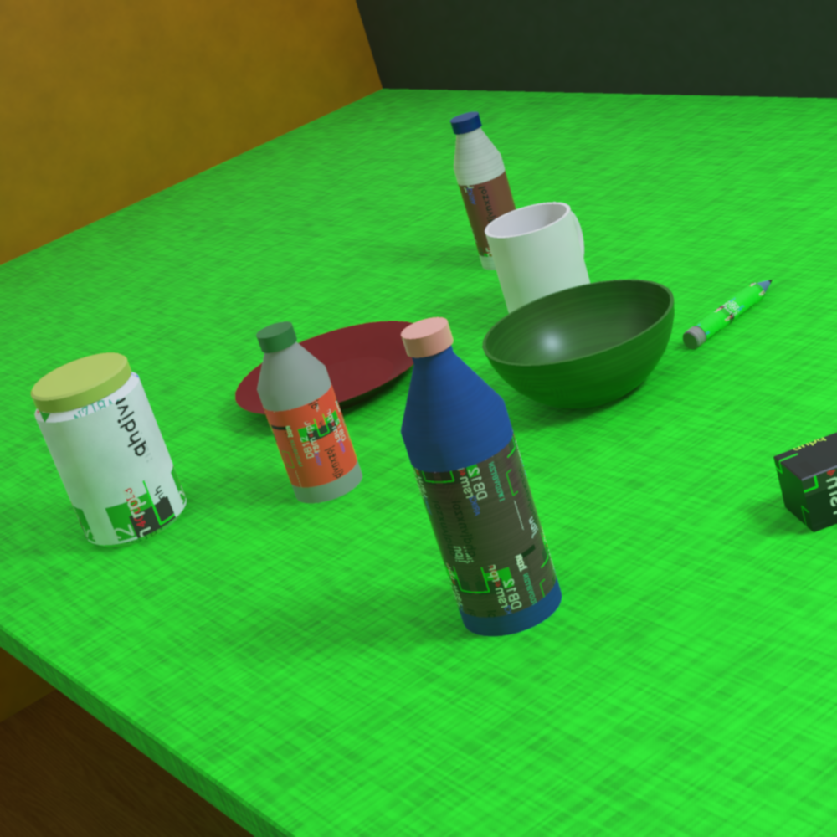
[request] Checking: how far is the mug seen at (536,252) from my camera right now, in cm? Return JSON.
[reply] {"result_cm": 152}
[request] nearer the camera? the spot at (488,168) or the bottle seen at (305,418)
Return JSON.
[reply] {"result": "bottle seen at (305,418)"}
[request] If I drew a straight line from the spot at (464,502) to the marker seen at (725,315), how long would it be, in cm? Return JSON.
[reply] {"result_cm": 46}
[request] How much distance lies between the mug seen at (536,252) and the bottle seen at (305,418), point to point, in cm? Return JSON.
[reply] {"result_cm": 31}
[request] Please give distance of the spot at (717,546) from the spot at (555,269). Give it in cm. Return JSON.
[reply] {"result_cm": 47}
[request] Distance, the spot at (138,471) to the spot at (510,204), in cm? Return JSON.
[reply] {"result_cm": 55}
